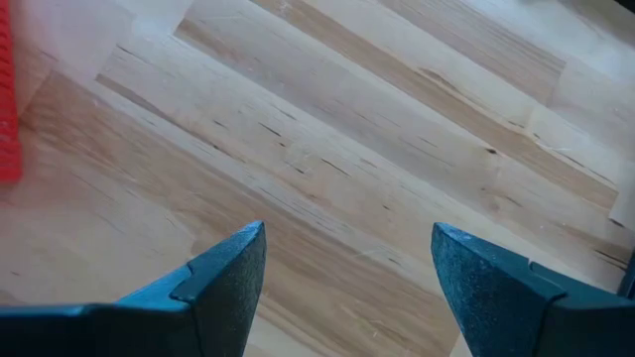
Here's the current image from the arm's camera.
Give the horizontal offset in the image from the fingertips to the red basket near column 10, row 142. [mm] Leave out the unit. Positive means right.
-176

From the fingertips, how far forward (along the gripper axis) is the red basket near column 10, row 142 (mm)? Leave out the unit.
69

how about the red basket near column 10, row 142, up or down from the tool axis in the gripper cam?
up

